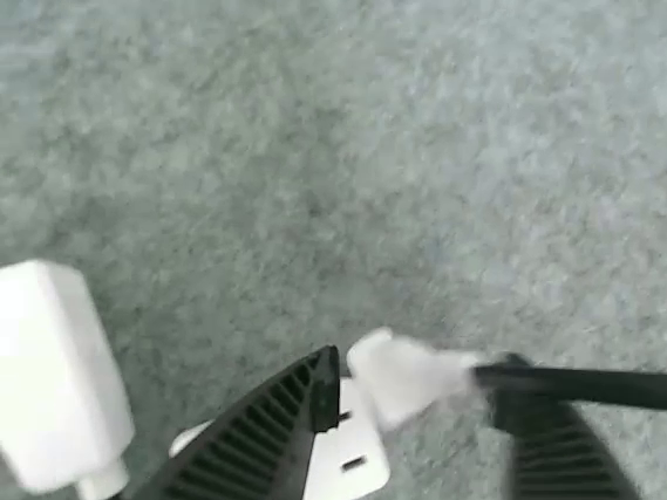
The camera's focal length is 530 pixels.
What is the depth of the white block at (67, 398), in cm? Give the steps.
Physical size ≈ 5.2 cm
Edges: (67, 266), (67, 485)
Size in the image = 485 - 266 = 219 px
Distance = focal length × physical size / size in the image = 530 × 5.2 / 219 = 12.6 cm
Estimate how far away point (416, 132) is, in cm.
17.9
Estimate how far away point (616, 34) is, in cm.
20.4
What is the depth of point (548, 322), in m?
0.181
